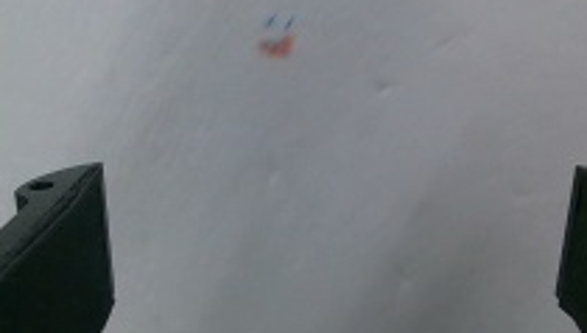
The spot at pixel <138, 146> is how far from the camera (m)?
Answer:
0.175 metres.
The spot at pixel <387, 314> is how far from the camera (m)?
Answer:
0.166 metres.
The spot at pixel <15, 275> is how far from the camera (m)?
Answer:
0.069 metres.
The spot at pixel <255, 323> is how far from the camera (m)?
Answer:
0.175 metres.
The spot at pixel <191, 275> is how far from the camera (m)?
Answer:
0.177 metres.
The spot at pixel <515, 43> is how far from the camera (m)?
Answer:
0.149 metres.
